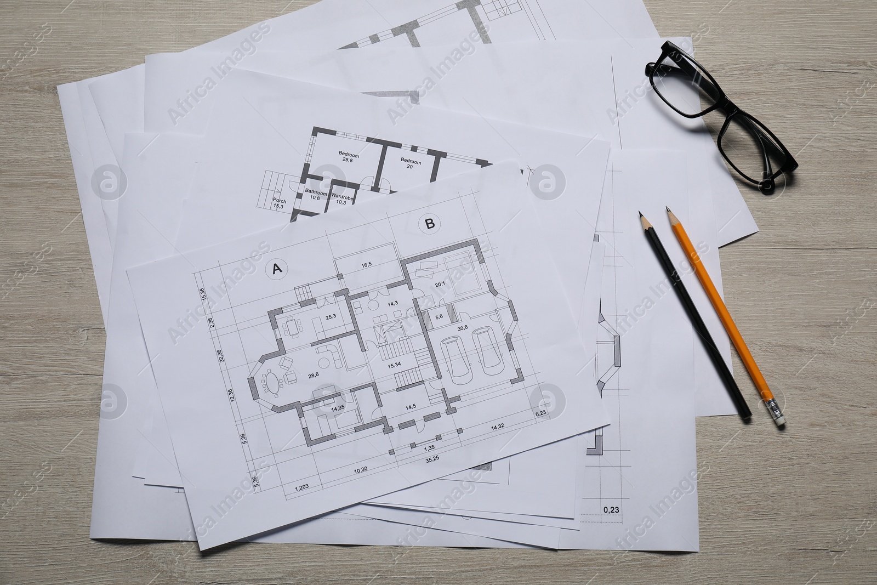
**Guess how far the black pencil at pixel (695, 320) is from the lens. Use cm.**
49.1 cm

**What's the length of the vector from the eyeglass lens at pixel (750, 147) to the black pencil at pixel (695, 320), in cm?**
14.6 cm

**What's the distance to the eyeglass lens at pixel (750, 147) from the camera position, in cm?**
51.2 cm

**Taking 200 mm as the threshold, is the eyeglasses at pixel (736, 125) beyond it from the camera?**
Yes

